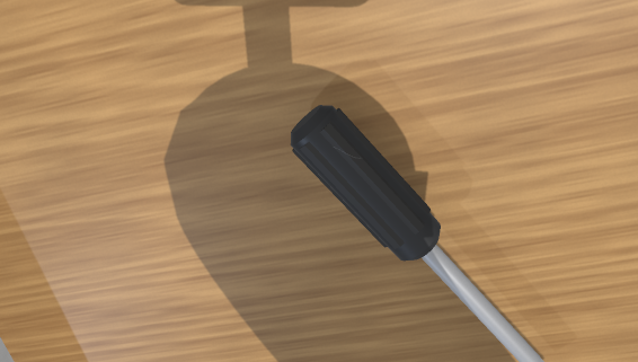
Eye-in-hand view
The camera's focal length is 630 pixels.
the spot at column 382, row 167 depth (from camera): 8.6 inches.
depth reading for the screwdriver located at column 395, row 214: 8.6 inches.
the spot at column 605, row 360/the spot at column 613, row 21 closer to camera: The spot at column 613, row 21.
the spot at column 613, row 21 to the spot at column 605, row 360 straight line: 5.4 inches.
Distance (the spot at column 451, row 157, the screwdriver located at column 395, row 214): 1.2 inches.
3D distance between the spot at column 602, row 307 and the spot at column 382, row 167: 4.3 inches.
